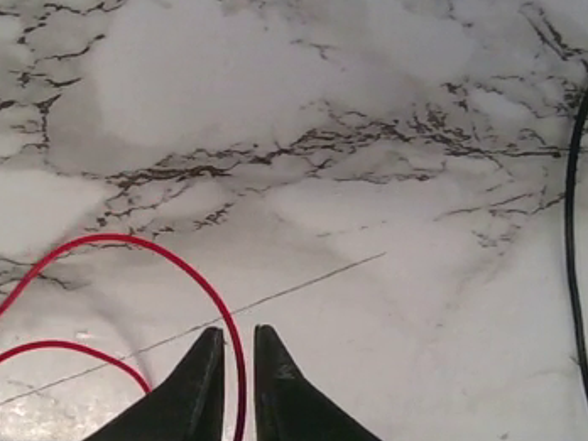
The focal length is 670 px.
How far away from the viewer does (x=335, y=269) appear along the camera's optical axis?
0.202m

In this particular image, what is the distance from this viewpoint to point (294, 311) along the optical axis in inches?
8.00

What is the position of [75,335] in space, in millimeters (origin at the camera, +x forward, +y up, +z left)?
(193, -34, 66)

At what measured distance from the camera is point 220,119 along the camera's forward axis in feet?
0.612

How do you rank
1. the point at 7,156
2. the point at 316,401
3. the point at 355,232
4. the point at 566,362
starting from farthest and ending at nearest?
the point at 566,362
the point at 355,232
the point at 7,156
the point at 316,401

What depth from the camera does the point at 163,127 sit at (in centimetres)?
18.4

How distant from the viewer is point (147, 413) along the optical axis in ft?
0.300

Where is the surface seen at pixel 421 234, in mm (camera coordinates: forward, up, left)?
(204, -4, -38)

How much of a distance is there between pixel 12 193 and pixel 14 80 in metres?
0.031

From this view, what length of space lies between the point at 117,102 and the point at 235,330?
75 mm

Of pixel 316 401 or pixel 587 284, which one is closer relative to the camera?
pixel 316 401

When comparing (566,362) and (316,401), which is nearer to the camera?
(316,401)

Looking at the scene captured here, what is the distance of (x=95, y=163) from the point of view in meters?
0.183

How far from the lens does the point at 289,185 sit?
0.637 ft

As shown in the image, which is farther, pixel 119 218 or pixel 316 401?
pixel 119 218

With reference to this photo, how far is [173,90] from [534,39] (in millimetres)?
104

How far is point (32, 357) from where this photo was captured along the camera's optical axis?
0.632 ft

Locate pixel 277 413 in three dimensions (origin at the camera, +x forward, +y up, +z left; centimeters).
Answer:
(9.3, -2.7, 0.2)

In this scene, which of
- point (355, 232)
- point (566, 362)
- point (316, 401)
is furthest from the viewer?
point (566, 362)

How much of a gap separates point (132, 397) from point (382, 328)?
0.081m

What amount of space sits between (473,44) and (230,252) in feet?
0.299

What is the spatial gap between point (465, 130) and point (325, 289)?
62 millimetres

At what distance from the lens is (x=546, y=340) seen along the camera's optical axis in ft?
0.721
